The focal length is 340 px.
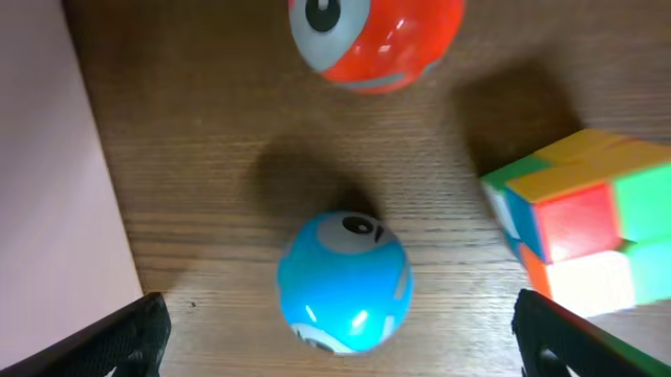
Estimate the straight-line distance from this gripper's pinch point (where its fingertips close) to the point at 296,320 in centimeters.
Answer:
4.7

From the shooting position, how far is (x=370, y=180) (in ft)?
0.560

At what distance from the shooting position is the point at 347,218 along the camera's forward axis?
0.473 feet

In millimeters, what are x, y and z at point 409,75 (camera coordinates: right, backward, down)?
(26, -115, -38)

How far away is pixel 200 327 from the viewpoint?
20.8 centimetres

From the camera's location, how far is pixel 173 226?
19.1 cm

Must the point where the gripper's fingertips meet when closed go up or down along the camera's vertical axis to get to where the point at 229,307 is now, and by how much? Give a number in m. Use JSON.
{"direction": "down", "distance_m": 0.037}

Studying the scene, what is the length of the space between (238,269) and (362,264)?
9.3cm

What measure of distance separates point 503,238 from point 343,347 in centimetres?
9.8

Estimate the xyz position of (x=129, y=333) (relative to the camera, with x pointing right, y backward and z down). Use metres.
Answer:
(-0.049, -0.081, 0.035)

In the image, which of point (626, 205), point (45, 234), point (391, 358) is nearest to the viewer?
point (626, 205)

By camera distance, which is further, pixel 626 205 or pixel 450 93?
pixel 450 93

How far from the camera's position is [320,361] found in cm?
20.5

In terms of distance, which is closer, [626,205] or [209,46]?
[626,205]

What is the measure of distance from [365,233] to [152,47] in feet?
0.445

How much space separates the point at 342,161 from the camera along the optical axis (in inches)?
6.68

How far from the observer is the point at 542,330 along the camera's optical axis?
0.257 feet

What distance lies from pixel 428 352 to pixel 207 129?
0.174m

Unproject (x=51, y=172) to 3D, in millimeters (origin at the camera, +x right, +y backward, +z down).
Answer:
(-124, -148, -7)

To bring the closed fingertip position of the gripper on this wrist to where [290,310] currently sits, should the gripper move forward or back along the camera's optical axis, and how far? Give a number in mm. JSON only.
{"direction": "forward", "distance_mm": 42}

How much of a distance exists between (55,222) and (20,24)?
0.083 meters

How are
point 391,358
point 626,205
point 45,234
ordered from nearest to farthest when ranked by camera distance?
1. point 626,205
2. point 45,234
3. point 391,358

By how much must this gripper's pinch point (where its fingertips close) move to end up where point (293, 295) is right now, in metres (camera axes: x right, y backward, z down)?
(-0.015, -0.040, 0.008)

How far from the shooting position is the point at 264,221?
184mm

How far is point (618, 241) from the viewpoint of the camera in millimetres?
115
